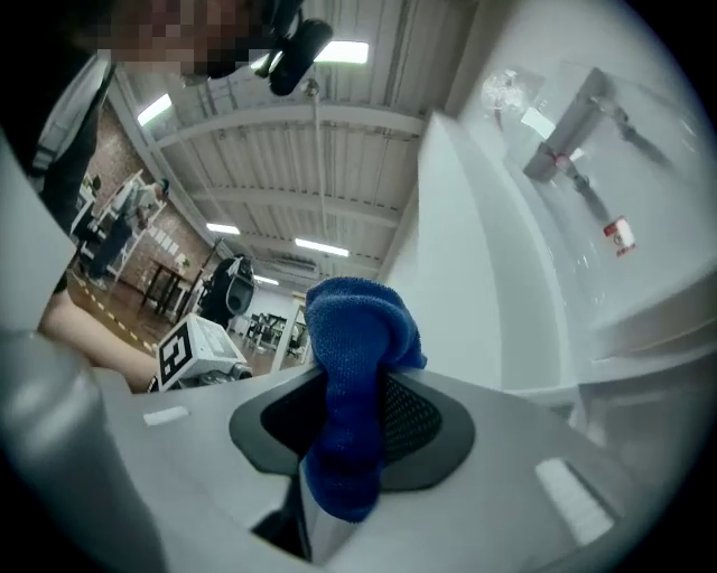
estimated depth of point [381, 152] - 214.6 centimetres
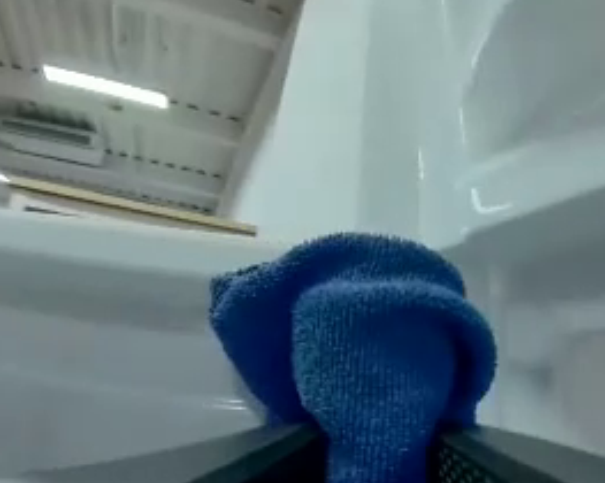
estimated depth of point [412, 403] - 8.1 centimetres
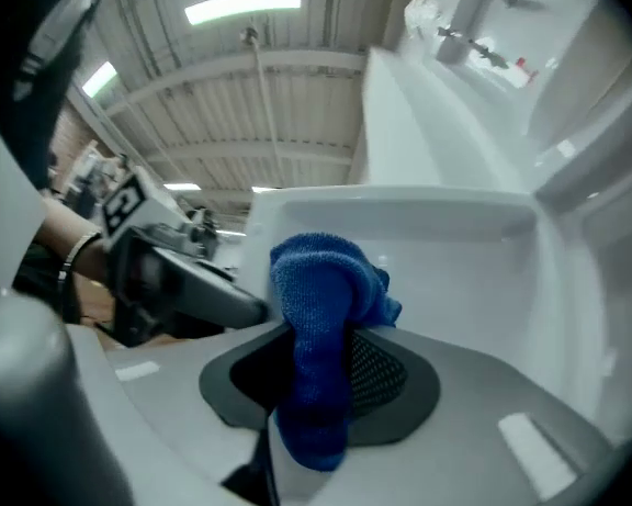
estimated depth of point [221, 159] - 318.5 centimetres
